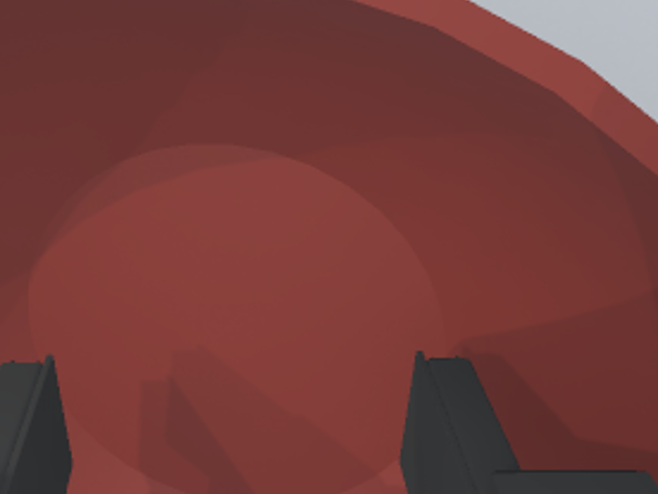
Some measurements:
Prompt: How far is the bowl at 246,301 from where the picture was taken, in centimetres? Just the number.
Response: 10.2

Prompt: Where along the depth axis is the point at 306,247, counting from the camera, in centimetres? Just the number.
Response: 9.7

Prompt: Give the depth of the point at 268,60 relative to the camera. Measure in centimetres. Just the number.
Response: 7.0

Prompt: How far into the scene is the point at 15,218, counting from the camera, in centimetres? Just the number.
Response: 9.3

